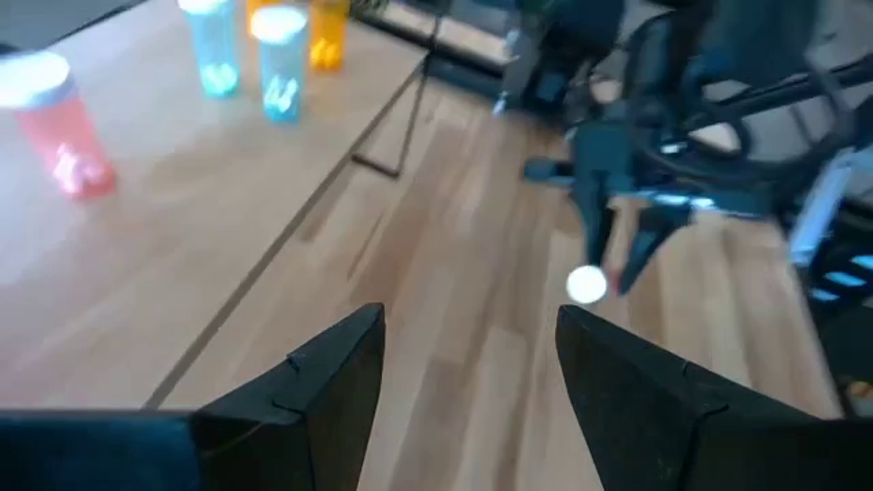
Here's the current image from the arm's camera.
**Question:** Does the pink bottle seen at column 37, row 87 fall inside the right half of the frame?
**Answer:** no

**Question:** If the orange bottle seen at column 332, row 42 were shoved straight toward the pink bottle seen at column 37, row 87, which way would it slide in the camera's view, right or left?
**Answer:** left

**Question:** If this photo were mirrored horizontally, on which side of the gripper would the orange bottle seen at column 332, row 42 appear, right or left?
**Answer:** right

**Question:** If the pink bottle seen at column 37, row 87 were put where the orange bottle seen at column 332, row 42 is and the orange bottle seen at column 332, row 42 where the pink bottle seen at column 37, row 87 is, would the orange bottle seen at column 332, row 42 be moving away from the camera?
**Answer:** no

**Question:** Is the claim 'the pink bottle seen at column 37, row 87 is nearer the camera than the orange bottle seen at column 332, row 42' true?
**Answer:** yes

